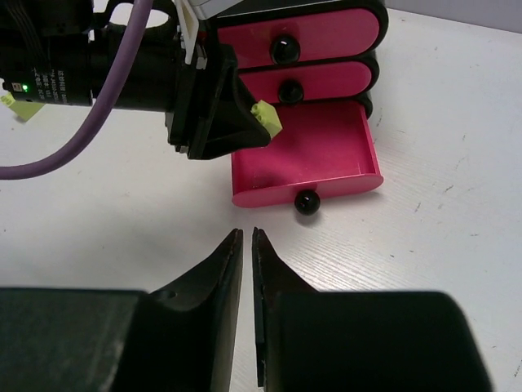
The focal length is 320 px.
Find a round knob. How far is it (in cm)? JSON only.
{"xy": [285, 51], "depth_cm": 30.2}
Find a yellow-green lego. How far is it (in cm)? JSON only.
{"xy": [263, 110], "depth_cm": 31.2}
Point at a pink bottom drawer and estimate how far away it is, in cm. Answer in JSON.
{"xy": [321, 153], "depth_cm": 42.1}
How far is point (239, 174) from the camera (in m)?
0.404
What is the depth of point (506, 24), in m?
0.468
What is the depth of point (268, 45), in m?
0.319
